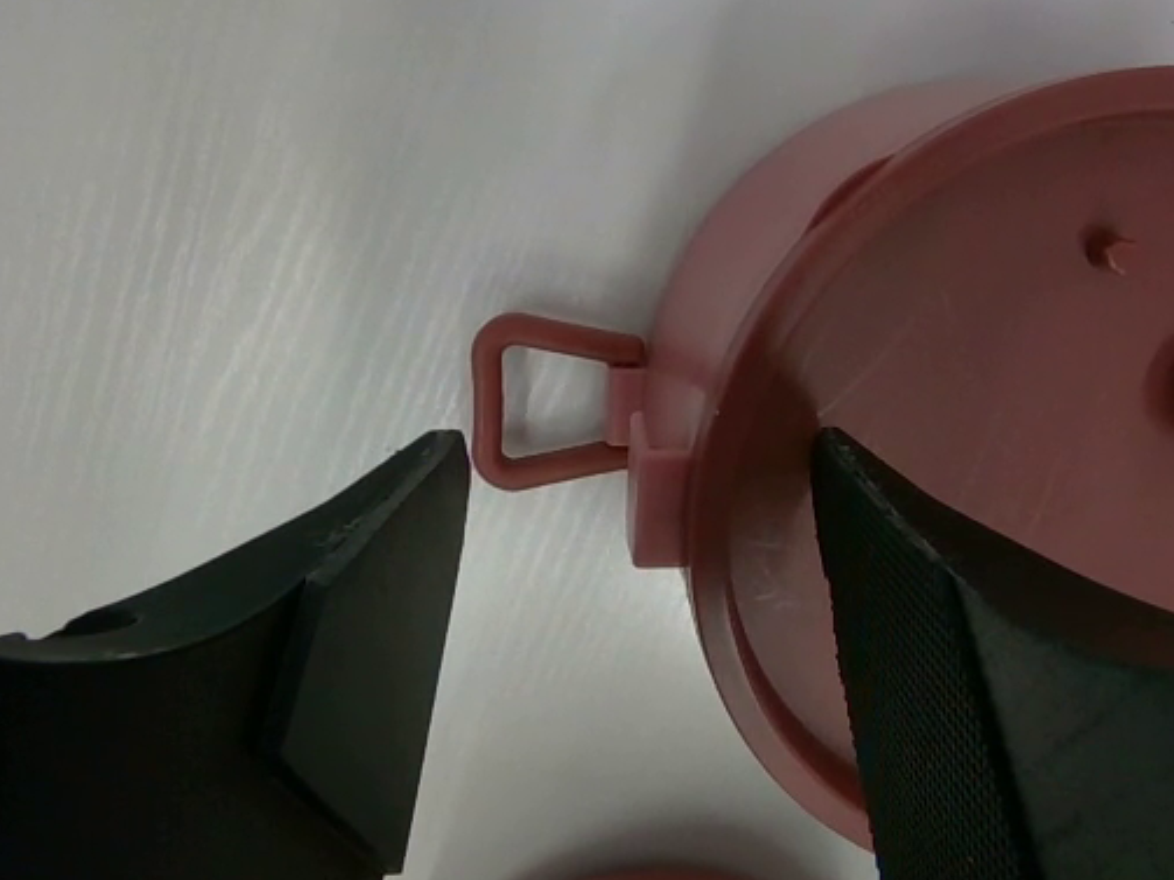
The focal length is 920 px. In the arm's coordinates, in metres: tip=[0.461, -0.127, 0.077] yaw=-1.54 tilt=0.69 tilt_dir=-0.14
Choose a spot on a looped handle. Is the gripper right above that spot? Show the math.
Looped handle: pixel (622, 351)
Spot straight below the gripper: (631, 452)
Error right in the image ~ 0.004 m
Error up in the image ~ 0.007 m
Image right, in the arm's axes = (cos(yaw), sin(yaw)) = (cos(-1.54), sin(-1.54)) = (0.031, -1.000)
Image up, in the arm's axes = (-sin(yaw), cos(yaw)) = (1.000, 0.031)
Move = error right * image right + error up * image up = 0.004 * (0.031, -1.000) + 0.007 * (1.000, 0.031) = (0.007, -0.004) m
Goal = tip + move = (0.461, -0.127) + (0.007, -0.004) = (0.468, -0.131) m
Distance to move = sqrt(0.007**2 + (-0.004)**2) = 0.008 m
Lined up (within 0.02 m)? 0.008 < 0.02, so yes
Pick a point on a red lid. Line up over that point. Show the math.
Red lid: pixel (1011, 311)
Spot straight below the gripper: (631, 452)
Error right in the image ~ 0.061 m
Error up in the image ~ 0.022 m
Image right, in the arm's axes = (cos(yaw), sin(yaw)) = (cos(-1.54), sin(-1.54)) = (0.031, -1.000)
Image up, in the arm's axes = (-sin(yaw), cos(yaw)) = (1.000, 0.031)
Move = error right * image right + error up * image up = 0.061 * (0.031, -1.000) + 0.022 * (1.000, 0.031) = (0.024, -0.060) m
Goal = tip + move = (0.461, -0.127) + (0.024, -0.060) = (0.485, -0.187) m
Distance to move = sqrt(0.024**2 + (-0.060)**2) = 0.065 m
Lined up to begin with (within 0.02 m)? 0.065 >= 0.02, so no
